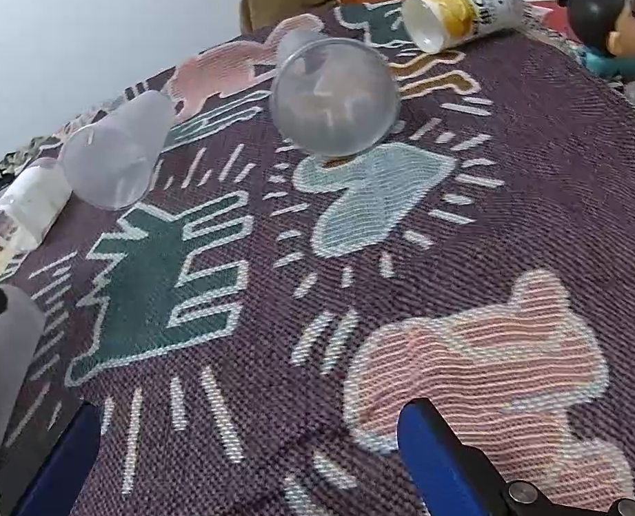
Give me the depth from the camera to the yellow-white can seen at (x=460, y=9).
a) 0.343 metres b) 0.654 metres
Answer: a
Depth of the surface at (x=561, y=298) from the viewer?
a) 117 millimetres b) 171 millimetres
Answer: b
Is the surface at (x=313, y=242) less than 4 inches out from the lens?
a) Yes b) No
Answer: b
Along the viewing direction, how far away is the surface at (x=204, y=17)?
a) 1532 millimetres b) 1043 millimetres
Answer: a
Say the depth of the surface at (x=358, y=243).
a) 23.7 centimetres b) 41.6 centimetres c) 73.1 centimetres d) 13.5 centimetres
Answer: a
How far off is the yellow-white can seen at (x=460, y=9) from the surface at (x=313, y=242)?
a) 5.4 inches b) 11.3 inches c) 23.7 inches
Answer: b
